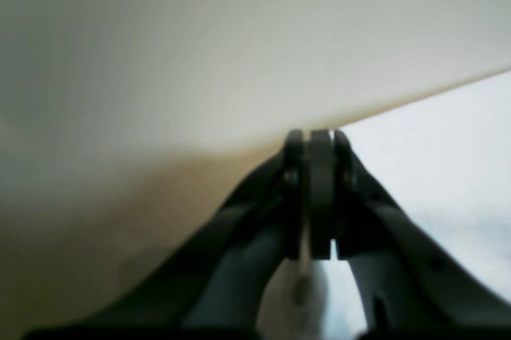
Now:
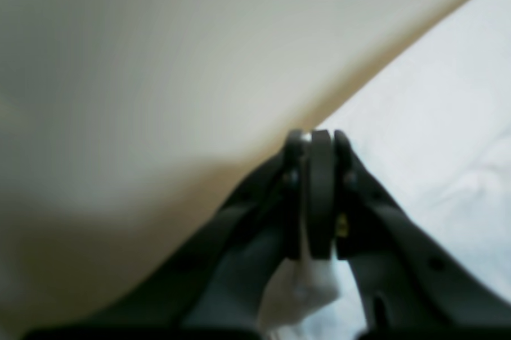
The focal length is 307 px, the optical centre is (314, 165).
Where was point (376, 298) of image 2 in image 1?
on the gripper
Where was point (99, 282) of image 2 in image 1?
hidden
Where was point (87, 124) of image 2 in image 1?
[93, 156]
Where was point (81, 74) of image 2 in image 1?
[95, 102]
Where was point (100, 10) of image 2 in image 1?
[128, 39]
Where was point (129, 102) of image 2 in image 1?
[147, 140]
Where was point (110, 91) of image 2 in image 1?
[126, 125]
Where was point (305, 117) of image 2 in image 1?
hidden
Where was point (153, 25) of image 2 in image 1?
[187, 65]
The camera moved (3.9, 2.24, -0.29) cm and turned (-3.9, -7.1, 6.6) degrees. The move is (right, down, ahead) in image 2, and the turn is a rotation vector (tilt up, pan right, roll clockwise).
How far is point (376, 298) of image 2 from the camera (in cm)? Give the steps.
Match in image 1: it moves with the camera, so can't triangulate
Depth by eye ≈ 8.3 cm
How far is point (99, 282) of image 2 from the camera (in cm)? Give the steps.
Match in image 1: hidden, so can't triangulate
Depth by eye ≈ 19.7 cm
